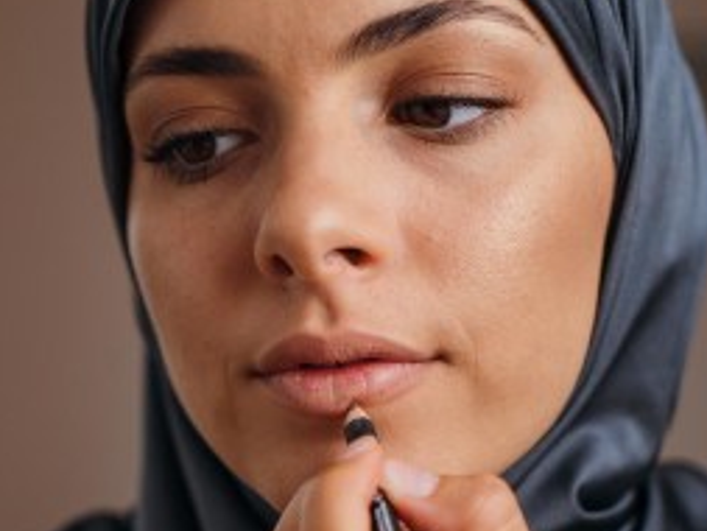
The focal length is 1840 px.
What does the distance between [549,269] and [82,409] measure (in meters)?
3.87

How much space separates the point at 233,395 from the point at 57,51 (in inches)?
155

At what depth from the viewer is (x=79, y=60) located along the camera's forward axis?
4.65 metres

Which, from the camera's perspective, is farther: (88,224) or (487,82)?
(88,224)

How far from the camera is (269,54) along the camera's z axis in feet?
2.73

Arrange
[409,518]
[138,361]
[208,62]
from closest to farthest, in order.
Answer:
[409,518]
[208,62]
[138,361]

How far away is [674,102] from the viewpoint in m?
1.02

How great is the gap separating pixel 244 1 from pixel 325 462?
21 cm

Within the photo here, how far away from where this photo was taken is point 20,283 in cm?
479

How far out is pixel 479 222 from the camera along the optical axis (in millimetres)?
845

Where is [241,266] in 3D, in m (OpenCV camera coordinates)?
(-0.05, 0.00, 0.85)

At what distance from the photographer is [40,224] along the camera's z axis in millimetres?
4751

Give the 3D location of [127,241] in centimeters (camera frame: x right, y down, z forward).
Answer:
(-12, -1, 98)

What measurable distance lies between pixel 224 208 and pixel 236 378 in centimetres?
8

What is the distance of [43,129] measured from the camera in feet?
15.5

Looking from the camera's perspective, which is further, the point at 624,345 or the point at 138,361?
the point at 138,361

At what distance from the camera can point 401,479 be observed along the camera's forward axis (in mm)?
719

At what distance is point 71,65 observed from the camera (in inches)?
183

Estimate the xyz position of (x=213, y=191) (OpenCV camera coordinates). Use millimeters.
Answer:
(-66, -35, 868)

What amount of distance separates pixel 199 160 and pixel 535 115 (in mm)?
160

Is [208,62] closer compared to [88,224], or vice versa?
[208,62]

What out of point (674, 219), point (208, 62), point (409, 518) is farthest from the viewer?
point (674, 219)

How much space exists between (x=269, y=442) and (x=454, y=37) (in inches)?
8.0
